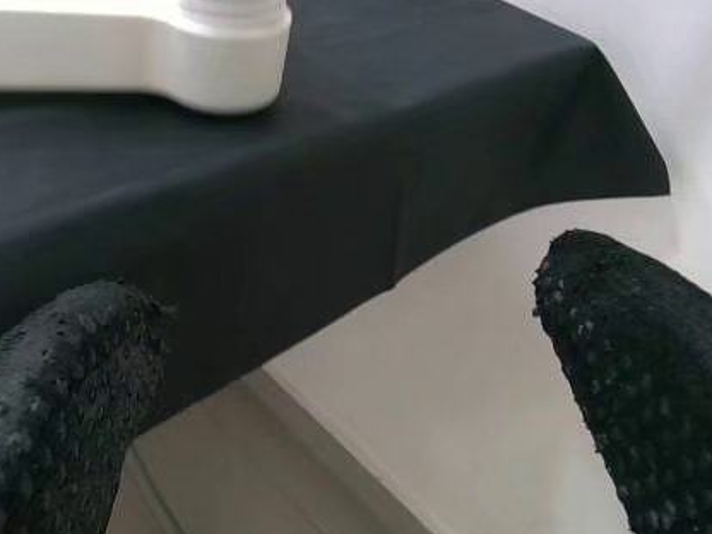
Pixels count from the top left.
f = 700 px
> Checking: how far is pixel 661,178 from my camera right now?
about 18.6 inches
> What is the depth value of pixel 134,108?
about 11.8 inches
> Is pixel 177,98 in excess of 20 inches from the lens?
no
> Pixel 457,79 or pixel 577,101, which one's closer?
pixel 457,79
